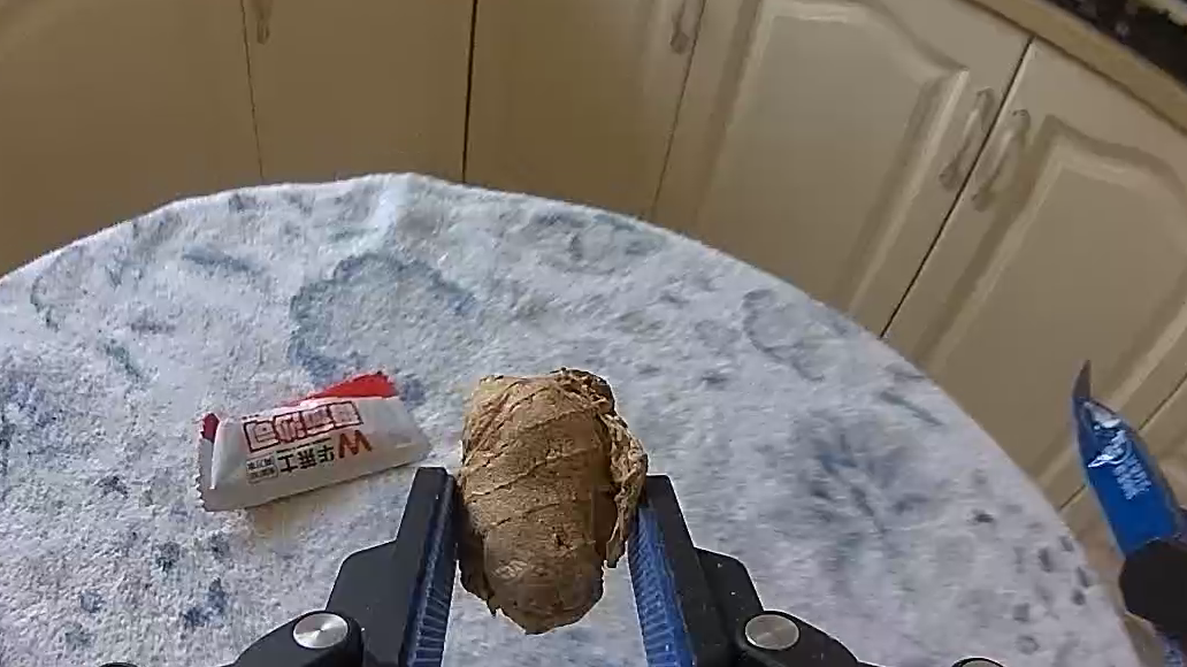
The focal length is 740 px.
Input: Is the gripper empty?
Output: No, it has a brown lump between its jaws.
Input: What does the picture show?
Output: A black gripper with blue inner pads holds a wrinkled brown lump over a round table with a mottled white and blue-grey cover, with a white and red packet nearby and cream cabinets behind.
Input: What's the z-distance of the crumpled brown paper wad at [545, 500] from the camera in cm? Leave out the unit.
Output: 10.7
